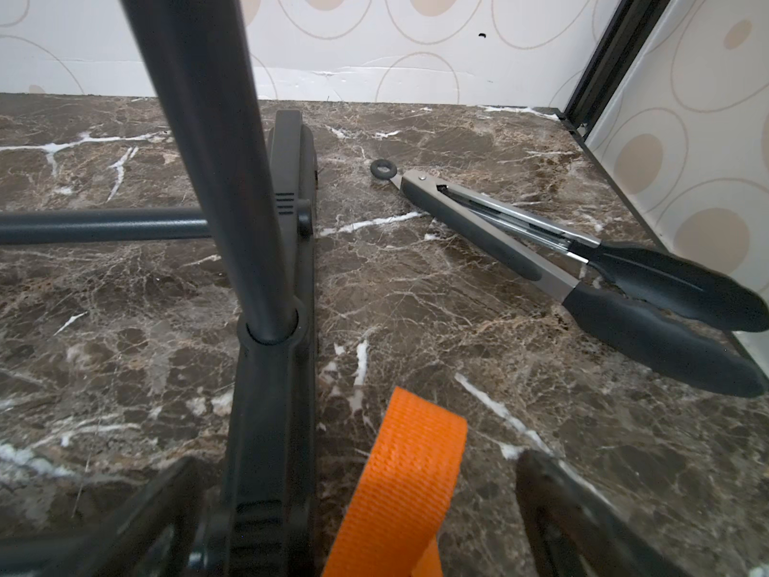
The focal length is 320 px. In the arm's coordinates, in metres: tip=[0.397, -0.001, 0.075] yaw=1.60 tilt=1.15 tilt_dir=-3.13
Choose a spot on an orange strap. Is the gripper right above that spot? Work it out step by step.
Orange strap: at (403, 479)
Spot straight below the gripper: (361, 470)
Gap right in the image ≈ 0.012 m
Gap up in the image ≈ -0.002 m
Image right, in the arm's axes = (cos(yaw), sin(yaw)) = (cos(1.60), sin(1.60)) = (-0.029, 1.000)
Image up, in the arm's axes = (-sin(yaw), cos(yaw)) = (-1.000, -0.029)
Move = gap right * image right + gap up * image up = 0.012 * (-0.029, 1.000) + (-0.002) * (-1.000, -0.029) = (0.002, 0.012) m
New position = tip + move = (0.397, -0.001) + (0.002, 0.012) = (0.399, 0.011) m
Distance to move = sqrt(0.002^2 + 0.012^2) = 0.012 m
Lined up (within 0.02 m)? 0.012 < 0.02, so yes
